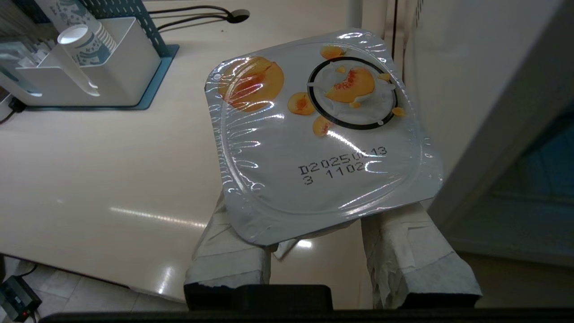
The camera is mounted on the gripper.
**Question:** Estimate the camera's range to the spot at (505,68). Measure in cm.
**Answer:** 14.1 centimeters

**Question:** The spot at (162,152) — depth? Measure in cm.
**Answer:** 50.2 centimeters

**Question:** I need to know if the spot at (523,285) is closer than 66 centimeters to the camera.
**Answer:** yes

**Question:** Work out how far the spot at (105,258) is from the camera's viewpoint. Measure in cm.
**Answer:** 41.1 centimeters

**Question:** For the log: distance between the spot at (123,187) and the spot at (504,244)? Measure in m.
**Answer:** 0.529 meters

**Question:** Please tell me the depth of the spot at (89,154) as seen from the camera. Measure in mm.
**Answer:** 526 millimeters

